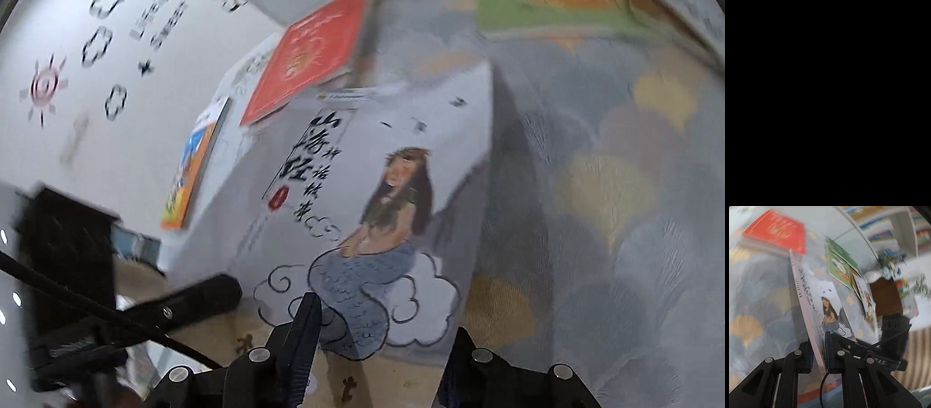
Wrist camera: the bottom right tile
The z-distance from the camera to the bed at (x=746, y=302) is 11 centimetres.
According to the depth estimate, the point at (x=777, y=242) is 15 centimetres from the camera.
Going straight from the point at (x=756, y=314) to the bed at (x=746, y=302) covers 3 centimetres.
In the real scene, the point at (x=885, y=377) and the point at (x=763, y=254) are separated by 26 centimetres, point to point.
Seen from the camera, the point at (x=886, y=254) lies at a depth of 53 centimetres.
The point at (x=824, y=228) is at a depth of 38 centimetres.
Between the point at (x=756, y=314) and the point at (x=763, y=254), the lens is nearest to the point at (x=756, y=314).
